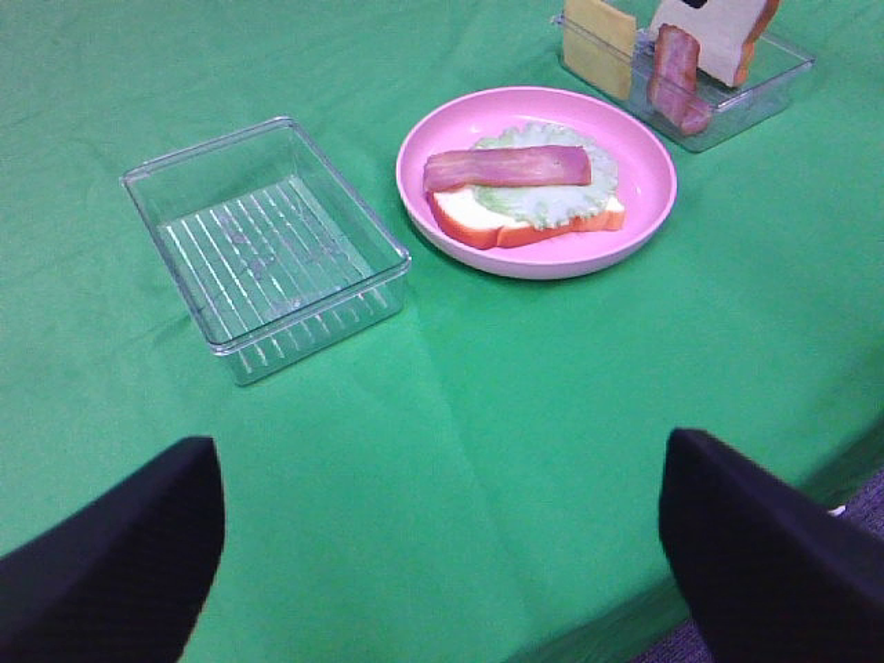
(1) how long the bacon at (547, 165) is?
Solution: 12.5 cm
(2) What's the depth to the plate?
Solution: 58.0 cm
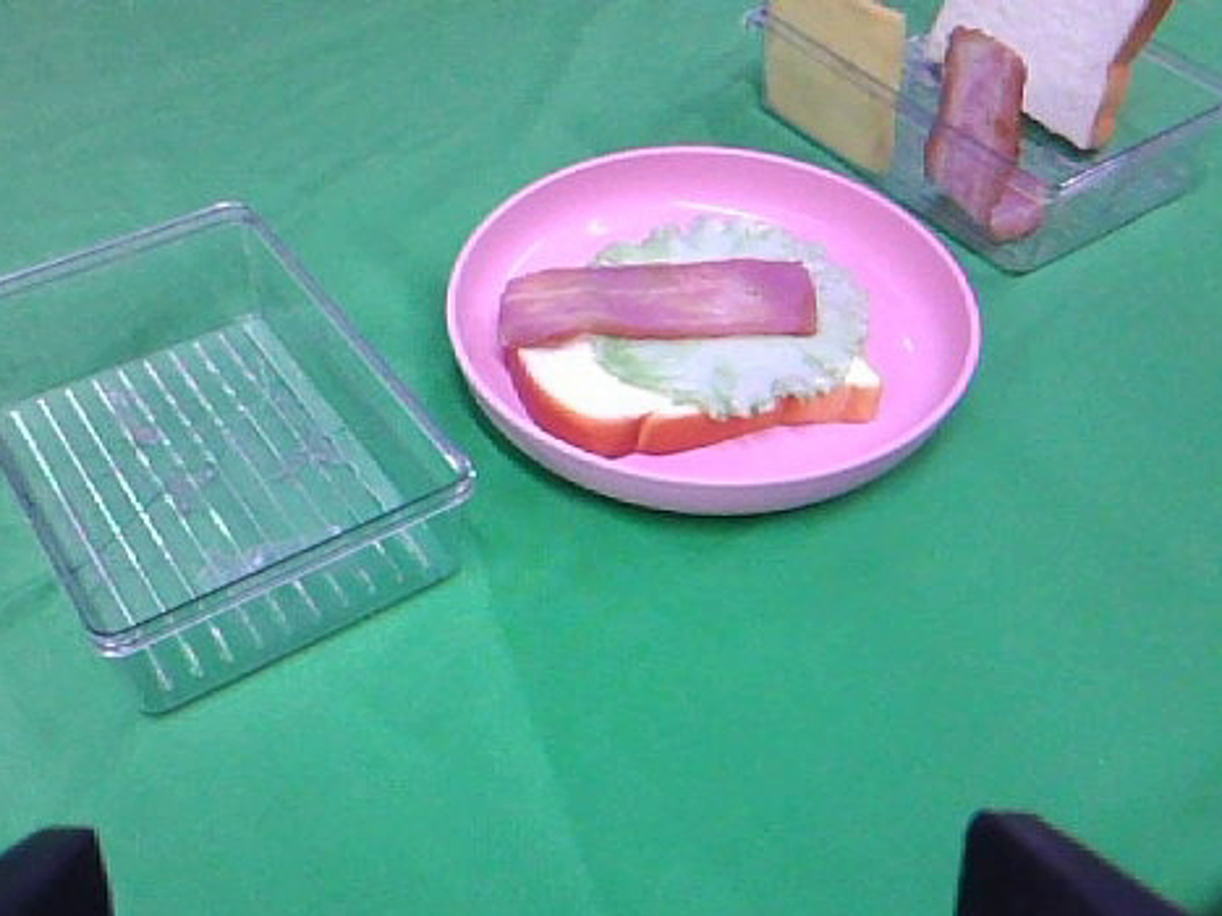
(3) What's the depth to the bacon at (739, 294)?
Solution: 51.4 cm
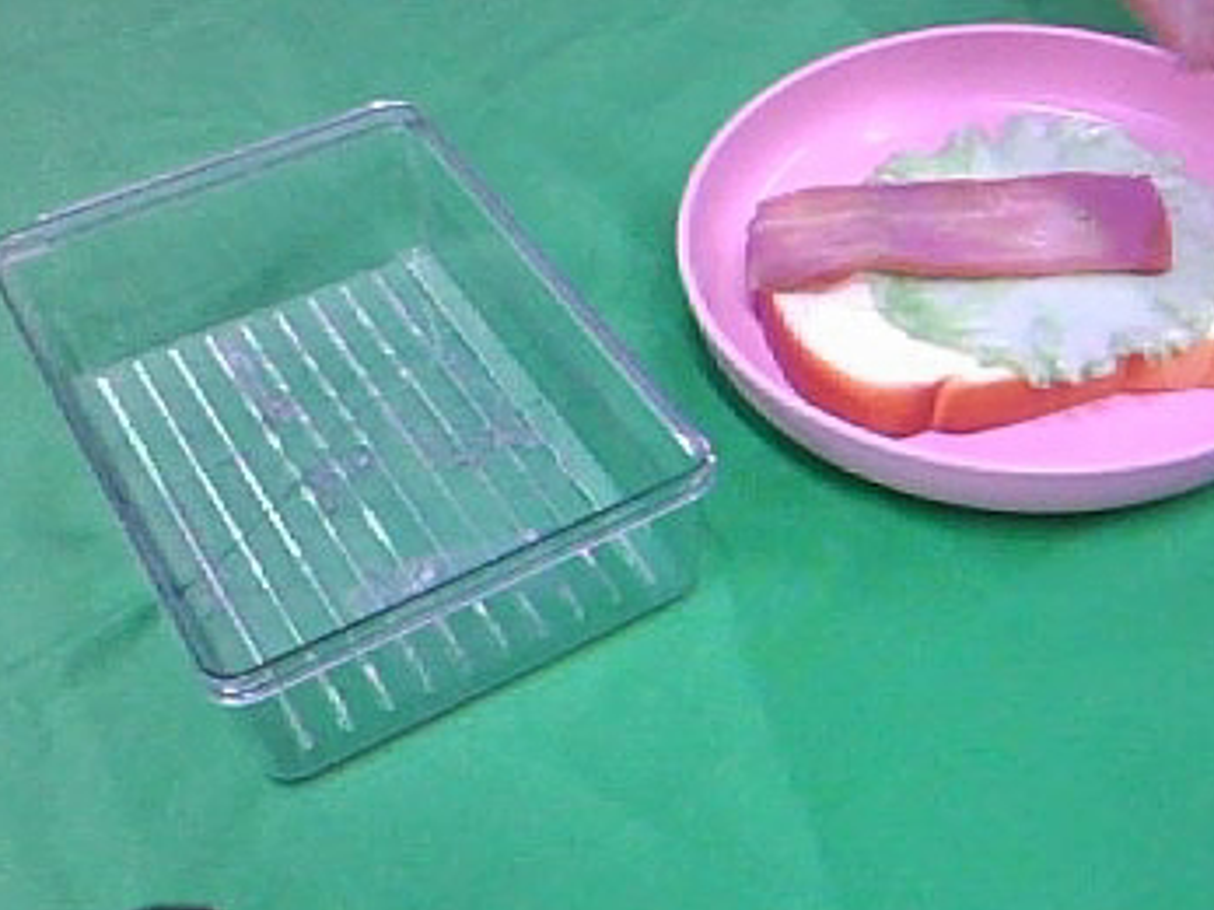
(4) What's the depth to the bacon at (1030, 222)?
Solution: 51.7 cm
